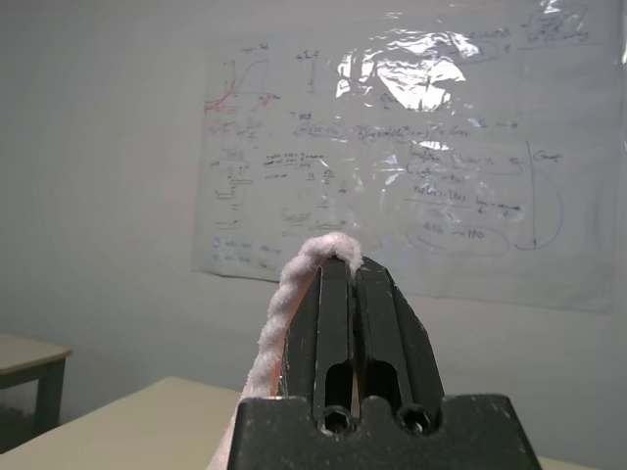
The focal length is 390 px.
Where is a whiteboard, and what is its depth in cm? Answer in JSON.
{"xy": [447, 136], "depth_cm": 121.6}
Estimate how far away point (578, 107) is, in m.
1.10
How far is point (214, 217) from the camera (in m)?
1.45
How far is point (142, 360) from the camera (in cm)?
153.1
